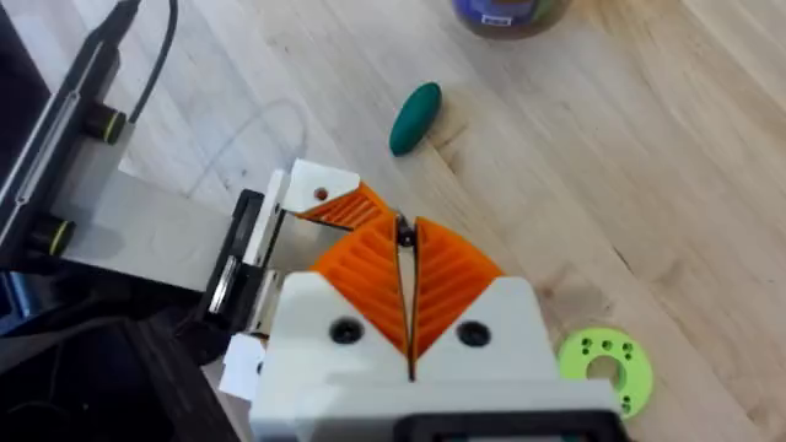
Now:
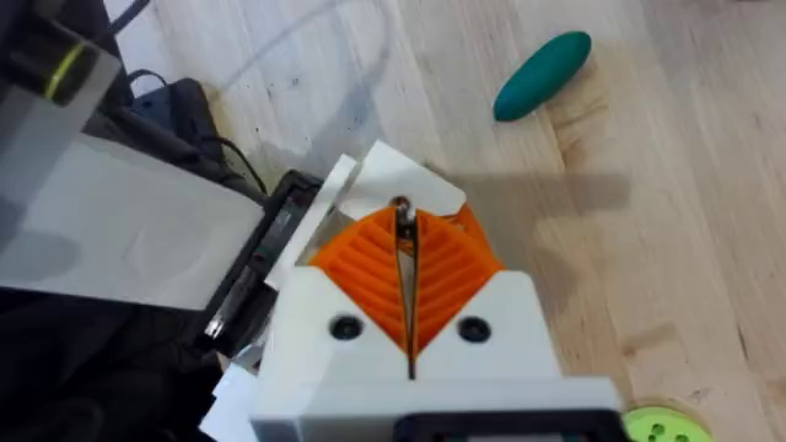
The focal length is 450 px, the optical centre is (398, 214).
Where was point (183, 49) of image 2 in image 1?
[154, 174]
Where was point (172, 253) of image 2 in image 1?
[179, 249]
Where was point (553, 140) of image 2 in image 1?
[438, 157]
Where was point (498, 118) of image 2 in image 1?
[395, 154]
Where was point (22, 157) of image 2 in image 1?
[91, 185]
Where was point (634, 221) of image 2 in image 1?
[514, 196]
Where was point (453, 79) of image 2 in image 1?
[357, 138]
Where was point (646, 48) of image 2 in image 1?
[478, 82]
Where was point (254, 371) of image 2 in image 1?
[250, 336]
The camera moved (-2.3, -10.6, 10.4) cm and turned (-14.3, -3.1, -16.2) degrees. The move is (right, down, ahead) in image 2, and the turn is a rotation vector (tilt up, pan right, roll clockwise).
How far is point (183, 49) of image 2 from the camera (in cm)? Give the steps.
Match in image 1: (154, 174)
Lens distortion: small
Corrected for the turn = (154, 174) rotated by (14.3, 3.1, 16.2) degrees = (206, -8)
Disparity in y = -8 - 49 = -57 px
Pixels from centre = -8 - 214 = -222 px
Depth = (focal length * move down - pixels from centre * move ahead) / disparity = (450 * (-10.6) - (-222) * 10.4) / (-57) = (-4770 - (-2308.8)) / (-57) = -2461.2 / (-57) = 43.2 cm
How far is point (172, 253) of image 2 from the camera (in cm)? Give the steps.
Match in image 1: (179, 249)
Lens distortion: small
Corrected for the turn = (179, 249) rotated by (14.3, 3.1, 16.2) degrees = (217, 78)
Disparity in y = 78 - 253 = -175 px
Pixels from centre = 78 - 214 = -136 px
Depth = (focal length * move down - pixels from centre * move ahead) / disparity = (450 * (-10.6) - (-136) * 10.4) / (-175) = (-4770 - (-1414.4)) / (-175) = -3355.6 / (-175) = 19.2 cm
